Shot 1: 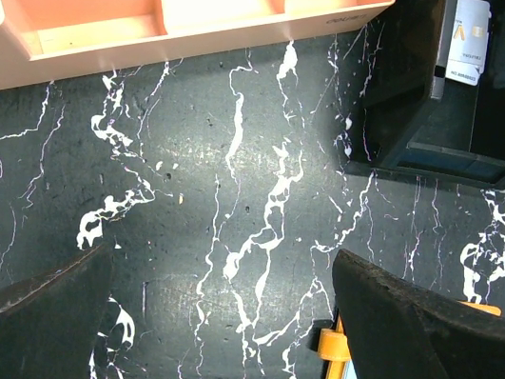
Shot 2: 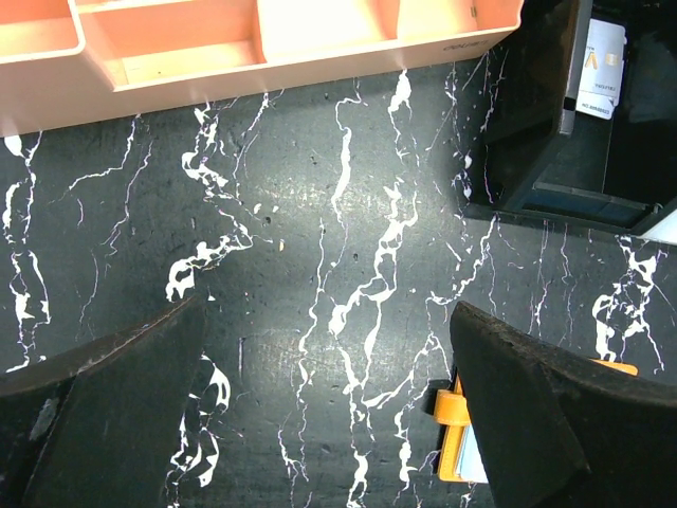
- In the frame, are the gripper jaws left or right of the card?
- left
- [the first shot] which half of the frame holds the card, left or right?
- right
